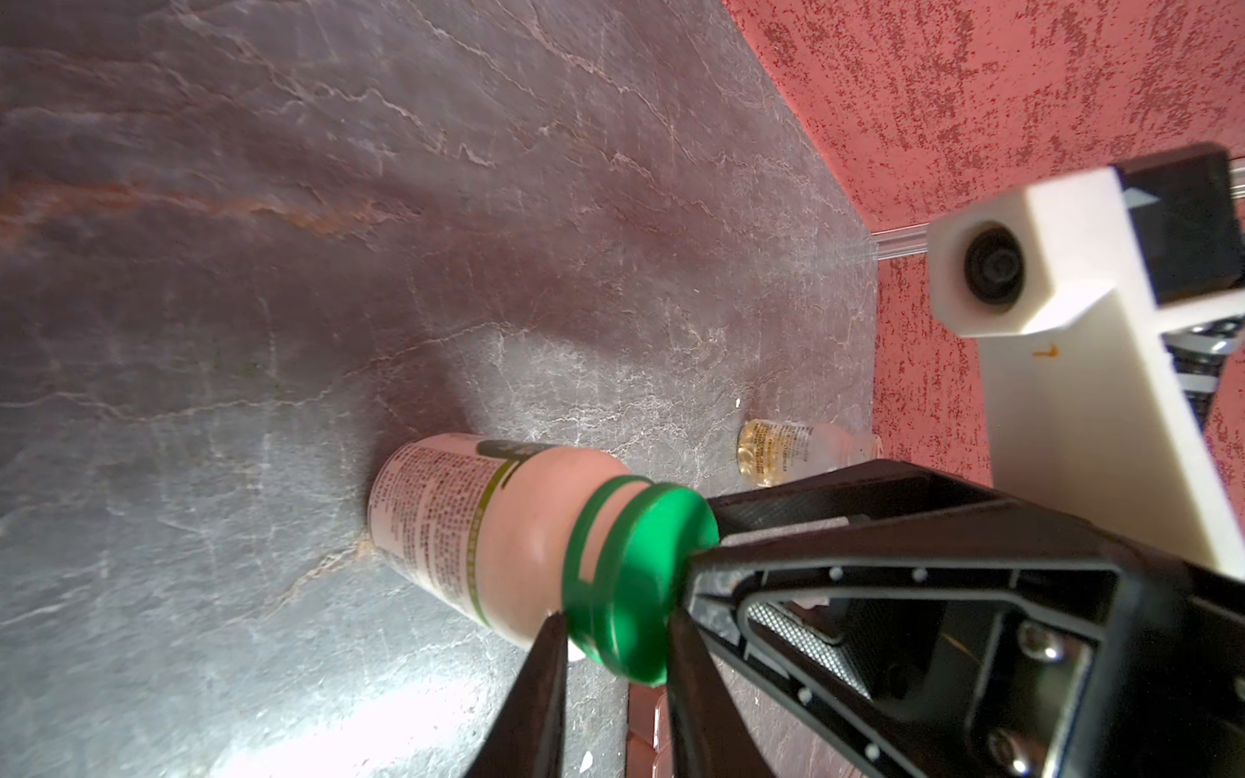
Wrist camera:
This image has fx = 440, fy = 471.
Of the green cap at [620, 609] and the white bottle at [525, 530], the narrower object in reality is the green cap.
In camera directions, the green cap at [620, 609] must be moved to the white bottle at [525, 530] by 23 mm left, 9 mm up and 18 mm forward.
